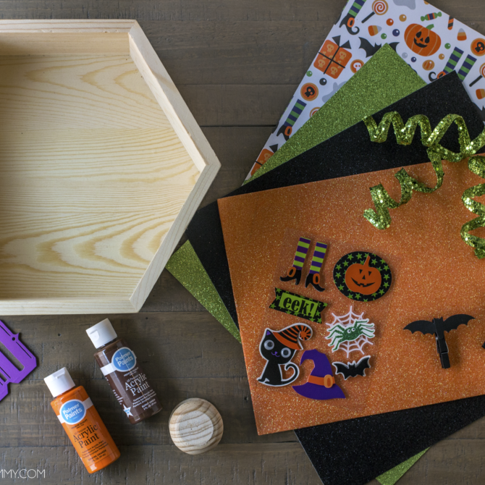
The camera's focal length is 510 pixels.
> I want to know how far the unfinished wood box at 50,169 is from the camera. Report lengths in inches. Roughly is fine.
19 in
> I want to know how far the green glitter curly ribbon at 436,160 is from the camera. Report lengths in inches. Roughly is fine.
19 in
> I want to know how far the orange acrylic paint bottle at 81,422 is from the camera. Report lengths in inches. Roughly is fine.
19 in
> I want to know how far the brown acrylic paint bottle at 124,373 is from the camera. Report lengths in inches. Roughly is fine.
19 in
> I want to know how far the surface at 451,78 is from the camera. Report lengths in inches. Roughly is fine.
20 in
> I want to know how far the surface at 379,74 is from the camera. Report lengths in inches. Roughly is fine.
20 in
